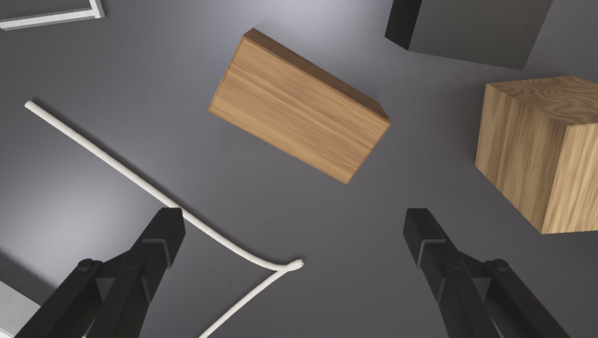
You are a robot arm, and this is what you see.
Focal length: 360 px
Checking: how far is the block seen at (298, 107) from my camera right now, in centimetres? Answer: about 18.1 centimetres
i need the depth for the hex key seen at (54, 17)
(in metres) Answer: about 0.196 metres
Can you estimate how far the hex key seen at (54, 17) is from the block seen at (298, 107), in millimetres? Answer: about 143 millimetres
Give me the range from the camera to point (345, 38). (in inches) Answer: about 8.0 inches
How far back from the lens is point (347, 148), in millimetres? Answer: about 191 millimetres
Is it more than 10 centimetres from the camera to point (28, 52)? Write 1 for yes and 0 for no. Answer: 1
